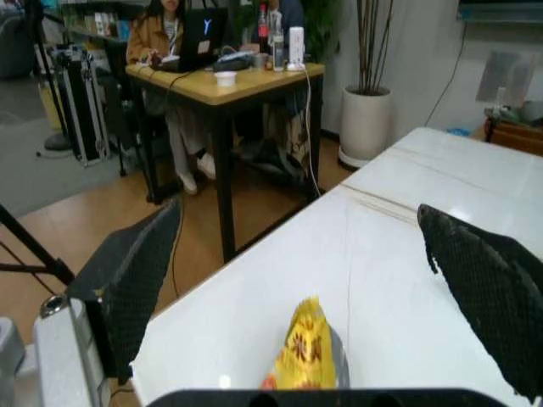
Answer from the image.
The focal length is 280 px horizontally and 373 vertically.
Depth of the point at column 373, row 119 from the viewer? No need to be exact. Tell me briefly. About 7 feet.
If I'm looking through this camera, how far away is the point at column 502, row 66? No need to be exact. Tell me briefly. 5 feet, roughly.
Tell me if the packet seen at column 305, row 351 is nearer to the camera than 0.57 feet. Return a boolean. false
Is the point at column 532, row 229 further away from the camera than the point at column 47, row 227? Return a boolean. false
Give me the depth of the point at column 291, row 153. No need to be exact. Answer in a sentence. I'd estimate 8 feet.
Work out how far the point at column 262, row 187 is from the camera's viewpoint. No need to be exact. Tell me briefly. 7 feet from the camera.
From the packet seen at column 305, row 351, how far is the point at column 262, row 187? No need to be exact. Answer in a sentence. It comes to 7 feet.
